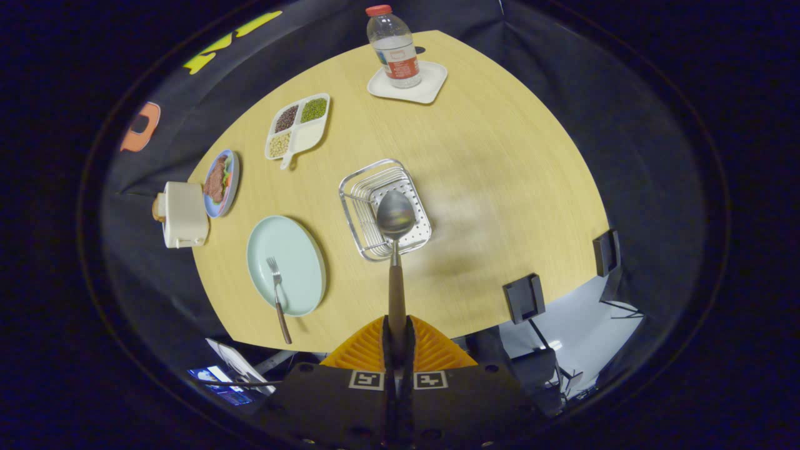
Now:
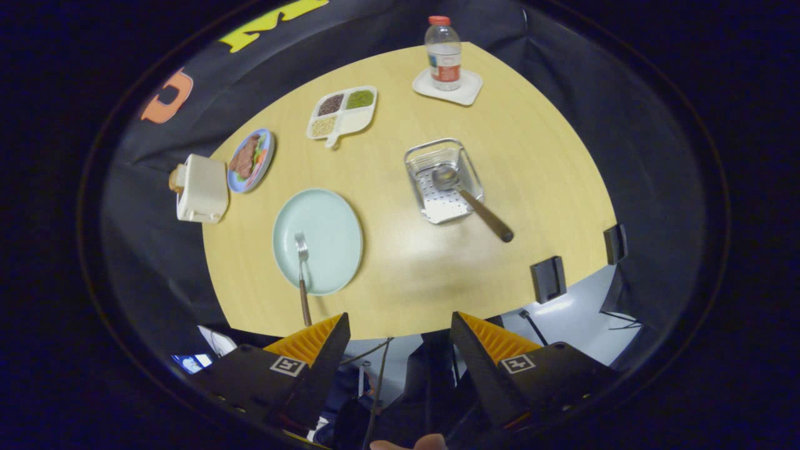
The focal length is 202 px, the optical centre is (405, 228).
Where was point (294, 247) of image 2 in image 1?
[267, 271]
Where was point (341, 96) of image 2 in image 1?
[296, 108]
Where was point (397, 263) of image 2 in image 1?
[361, 286]
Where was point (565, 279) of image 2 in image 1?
[544, 297]
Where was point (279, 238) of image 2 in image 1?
[252, 263]
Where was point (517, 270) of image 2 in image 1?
[488, 291]
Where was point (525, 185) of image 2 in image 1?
[496, 195]
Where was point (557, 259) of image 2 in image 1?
[534, 277]
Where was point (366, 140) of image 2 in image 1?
[321, 156]
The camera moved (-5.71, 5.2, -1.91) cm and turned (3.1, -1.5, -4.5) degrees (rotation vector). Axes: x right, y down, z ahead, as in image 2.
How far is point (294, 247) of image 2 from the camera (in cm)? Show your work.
Match in image 1: (267, 271)
Lens distortion: too large to triangulate
Estimated depth ≈ 34.6 cm
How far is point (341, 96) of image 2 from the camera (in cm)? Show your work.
Match in image 1: (296, 108)
Lens distortion: too large to triangulate
Estimated depth ≈ 35.8 cm
